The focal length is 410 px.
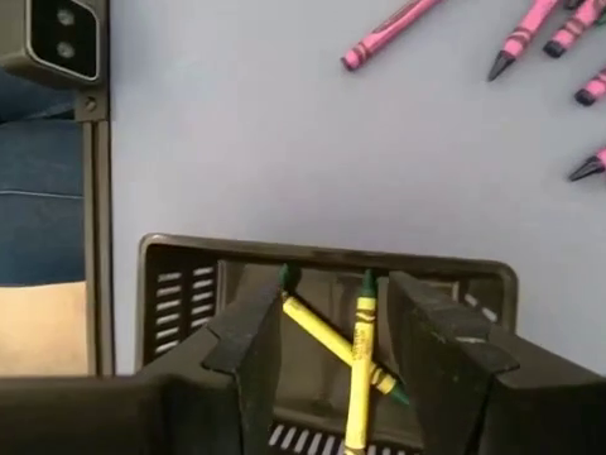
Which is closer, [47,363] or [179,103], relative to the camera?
[179,103]

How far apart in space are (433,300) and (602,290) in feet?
0.449

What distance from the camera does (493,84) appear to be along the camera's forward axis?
0.624ft

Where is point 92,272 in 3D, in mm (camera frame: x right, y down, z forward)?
(-137, 29, 265)

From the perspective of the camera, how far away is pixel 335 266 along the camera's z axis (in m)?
0.210

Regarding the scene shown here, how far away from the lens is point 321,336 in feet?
0.683

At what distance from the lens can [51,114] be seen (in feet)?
1.642

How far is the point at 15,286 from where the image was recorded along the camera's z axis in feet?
1.628

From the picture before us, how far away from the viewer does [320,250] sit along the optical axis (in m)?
0.162

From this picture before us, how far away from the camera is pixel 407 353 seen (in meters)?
0.093

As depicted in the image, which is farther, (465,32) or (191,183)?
(191,183)

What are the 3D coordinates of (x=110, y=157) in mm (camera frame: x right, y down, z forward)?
(-122, -45, 259)

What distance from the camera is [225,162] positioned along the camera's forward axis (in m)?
0.233

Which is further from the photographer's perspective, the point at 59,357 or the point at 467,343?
the point at 59,357

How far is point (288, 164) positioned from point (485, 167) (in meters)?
0.097

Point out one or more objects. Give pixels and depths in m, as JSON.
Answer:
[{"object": "black tray", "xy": [186, 285], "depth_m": 0.211}]

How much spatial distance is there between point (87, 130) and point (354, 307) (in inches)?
7.82

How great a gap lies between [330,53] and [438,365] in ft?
0.584
